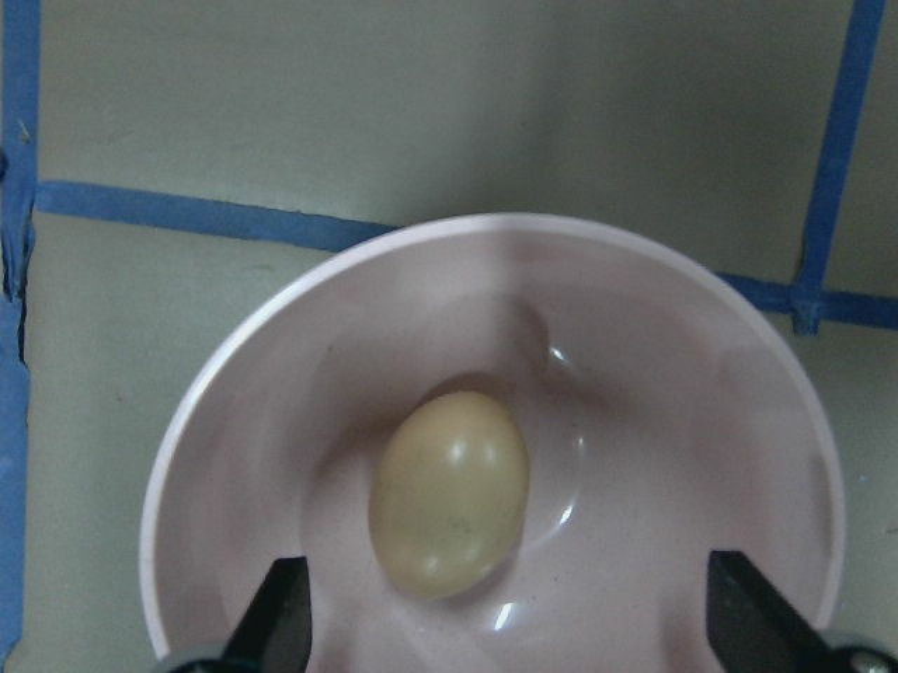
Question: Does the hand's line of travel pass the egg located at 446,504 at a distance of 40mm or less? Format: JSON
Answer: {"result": true}

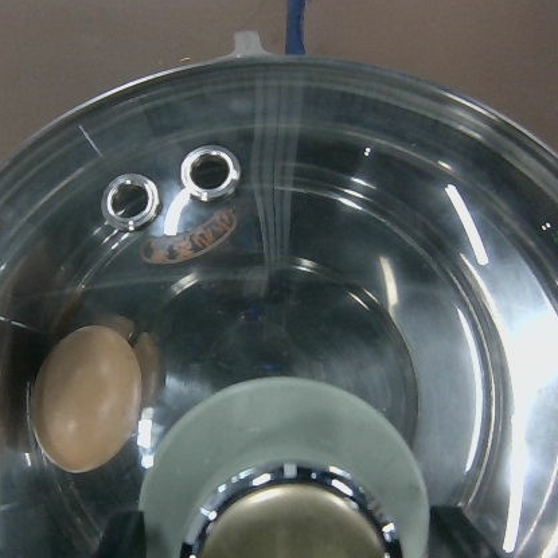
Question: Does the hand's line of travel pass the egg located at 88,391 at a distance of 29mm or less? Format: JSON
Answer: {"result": false}

